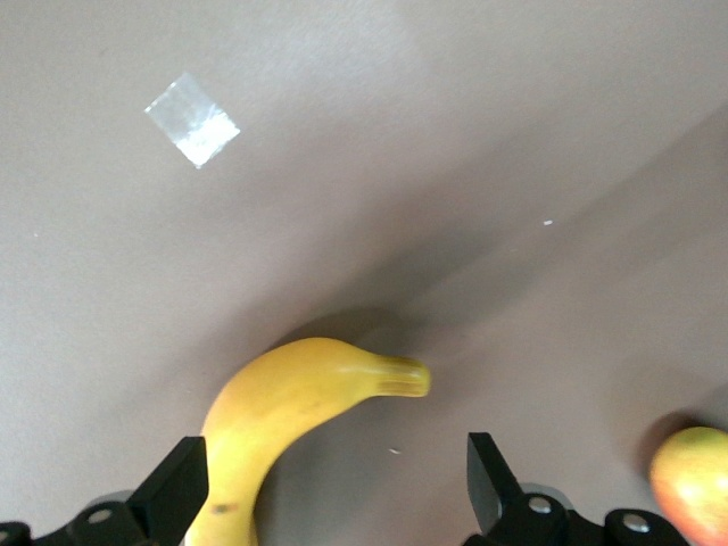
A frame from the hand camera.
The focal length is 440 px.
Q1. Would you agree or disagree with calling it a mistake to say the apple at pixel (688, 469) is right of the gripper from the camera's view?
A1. disagree

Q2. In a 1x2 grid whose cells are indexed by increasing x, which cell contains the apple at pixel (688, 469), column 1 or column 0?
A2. column 1

